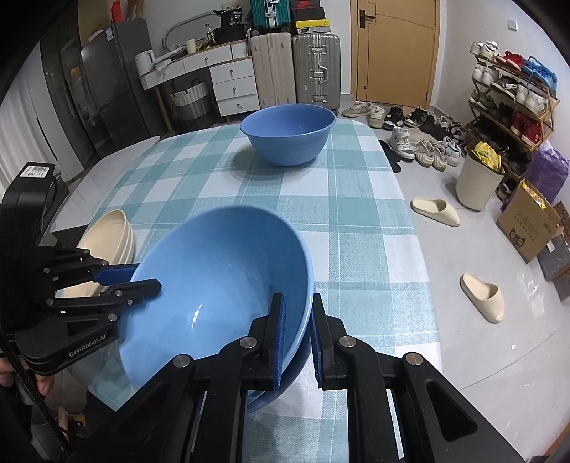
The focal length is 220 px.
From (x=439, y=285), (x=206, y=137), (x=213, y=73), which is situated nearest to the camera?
(x=206, y=137)

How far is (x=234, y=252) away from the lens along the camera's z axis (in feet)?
0.630

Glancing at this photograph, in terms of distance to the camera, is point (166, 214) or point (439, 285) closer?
point (166, 214)

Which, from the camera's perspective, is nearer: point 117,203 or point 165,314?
point 165,314

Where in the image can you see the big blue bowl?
(289,134)

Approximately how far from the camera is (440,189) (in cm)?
95.9

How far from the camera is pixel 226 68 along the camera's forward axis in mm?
1169

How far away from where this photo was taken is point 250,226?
0.175 m

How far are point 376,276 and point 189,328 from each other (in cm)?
20.8

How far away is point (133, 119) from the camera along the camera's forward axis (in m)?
1.326

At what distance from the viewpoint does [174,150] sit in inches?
19.36

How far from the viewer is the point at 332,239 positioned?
10.98 inches

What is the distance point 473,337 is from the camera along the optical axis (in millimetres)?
540

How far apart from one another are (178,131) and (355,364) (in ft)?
7.240

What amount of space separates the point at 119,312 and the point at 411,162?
138.9 cm

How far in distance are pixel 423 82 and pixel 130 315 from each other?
2614mm

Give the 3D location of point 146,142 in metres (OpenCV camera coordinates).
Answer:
(-0.737, -0.517, 0.808)

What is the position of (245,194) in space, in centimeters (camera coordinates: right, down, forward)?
(-8.2, -8.4, 34.2)
